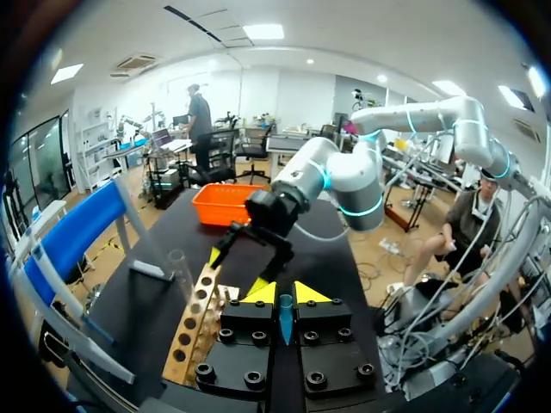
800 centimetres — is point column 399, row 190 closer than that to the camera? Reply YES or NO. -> YES
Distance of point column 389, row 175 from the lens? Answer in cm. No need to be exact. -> 361
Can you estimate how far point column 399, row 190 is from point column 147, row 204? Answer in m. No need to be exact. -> 4.64
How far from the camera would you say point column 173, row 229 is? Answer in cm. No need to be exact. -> 54
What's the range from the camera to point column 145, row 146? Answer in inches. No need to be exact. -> 85
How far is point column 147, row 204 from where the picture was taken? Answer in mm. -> 2059
